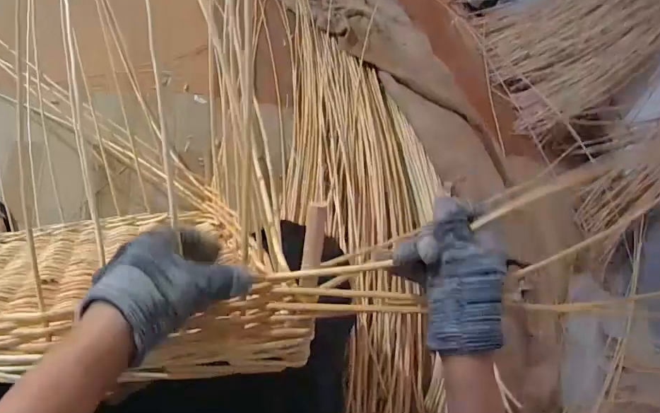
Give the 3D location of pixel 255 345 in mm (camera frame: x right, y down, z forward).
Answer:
(-58, 115, 343)

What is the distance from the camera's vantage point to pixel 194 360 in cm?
32.7

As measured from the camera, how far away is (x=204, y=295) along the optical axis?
27.9 cm

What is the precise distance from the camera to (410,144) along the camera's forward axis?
3.767 ft

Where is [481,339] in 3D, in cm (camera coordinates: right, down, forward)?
(11.4, 8.9, 28.9)

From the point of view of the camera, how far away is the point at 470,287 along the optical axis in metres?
0.291

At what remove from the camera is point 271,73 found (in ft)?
3.766

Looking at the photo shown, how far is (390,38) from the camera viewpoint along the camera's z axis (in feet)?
4.266

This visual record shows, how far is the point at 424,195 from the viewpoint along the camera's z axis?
109.0cm

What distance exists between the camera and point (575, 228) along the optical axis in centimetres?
141.0

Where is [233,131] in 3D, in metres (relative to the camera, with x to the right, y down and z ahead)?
(-0.229, -0.182, 1.025)

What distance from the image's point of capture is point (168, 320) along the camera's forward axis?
24.8 cm
